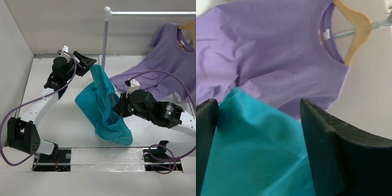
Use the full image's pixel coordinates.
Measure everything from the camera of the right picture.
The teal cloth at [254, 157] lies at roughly 15.0 cm from the camera.
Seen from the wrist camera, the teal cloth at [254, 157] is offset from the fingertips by 0.3 cm left.
